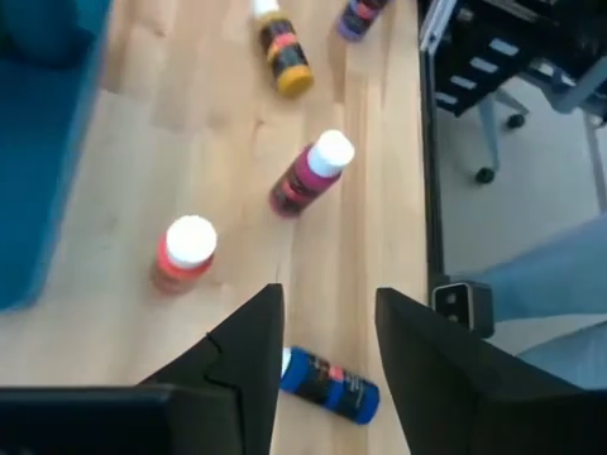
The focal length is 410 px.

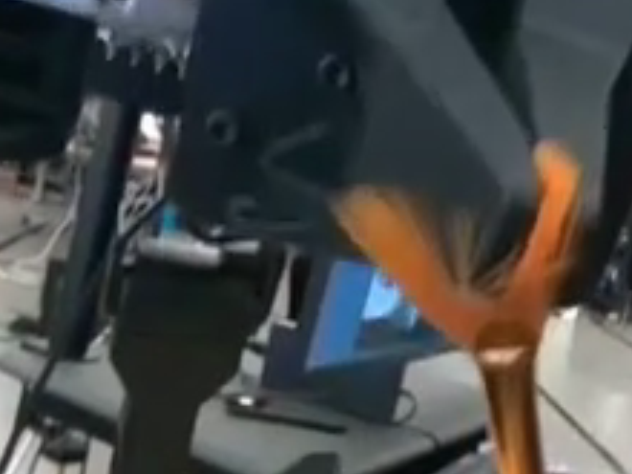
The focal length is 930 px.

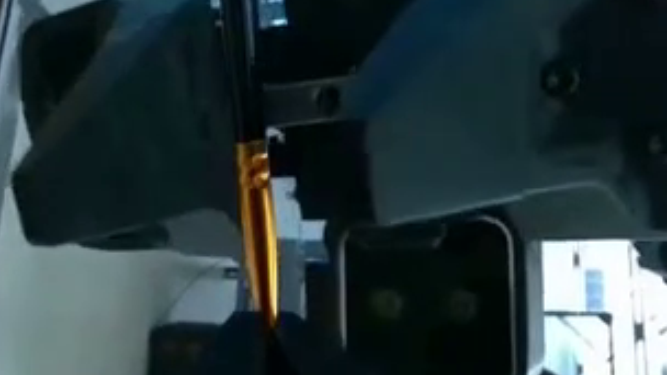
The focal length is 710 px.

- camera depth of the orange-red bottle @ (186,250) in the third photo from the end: 196 millimeters.
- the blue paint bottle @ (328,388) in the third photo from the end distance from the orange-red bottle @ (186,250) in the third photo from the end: 137 millimeters.
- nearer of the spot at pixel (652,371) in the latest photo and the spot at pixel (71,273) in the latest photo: The spot at pixel (71,273) in the latest photo.
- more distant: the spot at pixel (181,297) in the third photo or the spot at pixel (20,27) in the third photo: The spot at pixel (181,297) in the third photo.
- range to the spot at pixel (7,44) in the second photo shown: 165 millimeters.
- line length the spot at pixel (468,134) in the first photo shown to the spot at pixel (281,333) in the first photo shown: 1357 millimeters.
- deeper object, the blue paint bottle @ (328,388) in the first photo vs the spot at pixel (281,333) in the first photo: The blue paint bottle @ (328,388) in the first photo.
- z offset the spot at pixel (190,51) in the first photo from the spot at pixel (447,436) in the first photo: 237 millimeters.
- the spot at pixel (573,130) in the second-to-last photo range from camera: 149 millimeters.
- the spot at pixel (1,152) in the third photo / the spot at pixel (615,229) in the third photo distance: 610 millimeters.
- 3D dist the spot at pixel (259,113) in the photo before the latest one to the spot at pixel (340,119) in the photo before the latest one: 13 millimeters.
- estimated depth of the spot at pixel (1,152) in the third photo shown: 625 millimeters.
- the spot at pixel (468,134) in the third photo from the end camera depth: 1304 millimeters.
